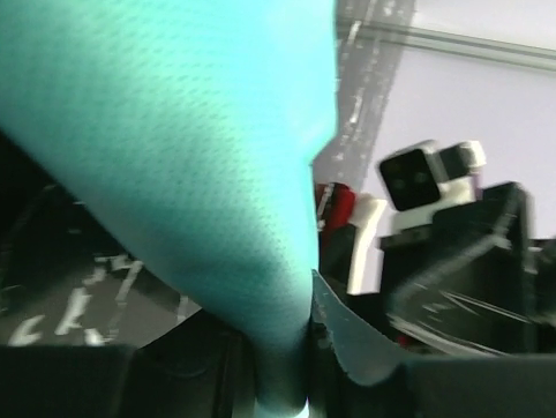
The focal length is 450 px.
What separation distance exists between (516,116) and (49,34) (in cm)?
87.8

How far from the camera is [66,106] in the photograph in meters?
0.076

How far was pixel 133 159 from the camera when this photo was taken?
0.083 m

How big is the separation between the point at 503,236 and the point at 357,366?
0.186m

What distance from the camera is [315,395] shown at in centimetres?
9.6

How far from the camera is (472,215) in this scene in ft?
0.808

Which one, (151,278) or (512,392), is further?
(151,278)

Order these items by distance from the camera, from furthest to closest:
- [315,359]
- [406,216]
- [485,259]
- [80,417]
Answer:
1. [406,216]
2. [485,259]
3. [315,359]
4. [80,417]

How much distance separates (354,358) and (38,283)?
8.9 centimetres

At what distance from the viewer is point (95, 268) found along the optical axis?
14.1 centimetres

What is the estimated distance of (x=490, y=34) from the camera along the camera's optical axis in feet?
2.722

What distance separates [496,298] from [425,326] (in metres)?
0.064

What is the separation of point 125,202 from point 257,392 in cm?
5.9

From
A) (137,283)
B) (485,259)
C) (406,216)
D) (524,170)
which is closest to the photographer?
(137,283)

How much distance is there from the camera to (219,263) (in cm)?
9.8

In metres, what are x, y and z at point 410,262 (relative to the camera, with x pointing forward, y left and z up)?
(0.298, -0.088, -0.036)

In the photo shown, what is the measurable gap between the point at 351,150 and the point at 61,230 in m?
0.462

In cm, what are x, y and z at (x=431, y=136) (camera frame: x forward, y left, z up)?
(82.0, -28.2, 13.2)

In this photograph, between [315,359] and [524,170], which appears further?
[524,170]

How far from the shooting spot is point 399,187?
1.056 feet

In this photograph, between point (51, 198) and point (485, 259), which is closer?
point (51, 198)

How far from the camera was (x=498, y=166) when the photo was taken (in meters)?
0.781

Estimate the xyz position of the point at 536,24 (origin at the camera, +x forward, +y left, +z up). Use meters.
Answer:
(0.767, -0.445, 0.316)
